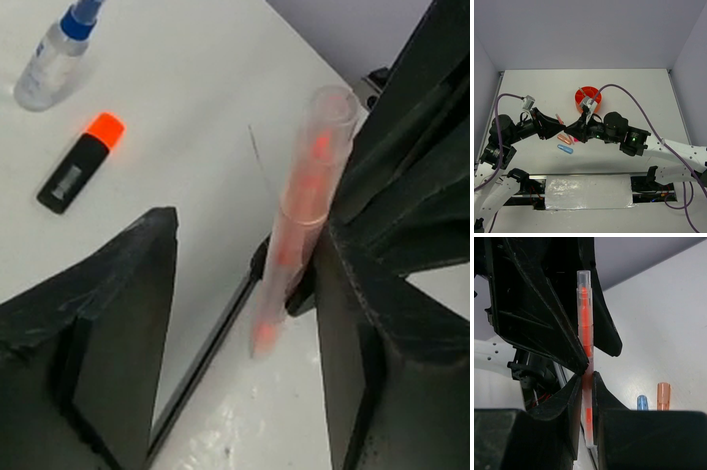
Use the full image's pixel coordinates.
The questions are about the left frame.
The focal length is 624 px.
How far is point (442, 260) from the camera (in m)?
0.19
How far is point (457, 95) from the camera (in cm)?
16.6
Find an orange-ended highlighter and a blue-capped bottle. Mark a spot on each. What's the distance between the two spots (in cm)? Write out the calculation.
Orange-ended highlighter: pixel (81, 163), depth: about 49.6 cm
Blue-capped bottle: pixel (60, 53), depth: about 46.1 cm
Offset across the image: about 8.3 cm
Depth offset = 49.6 - 46.1 = 3.5 cm
Total distance = sqrt(offset across the image^2 + depth offset^2) = sqrt(8.3^2 + 3.5^2) = 9.0 cm
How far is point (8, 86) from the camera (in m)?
0.51
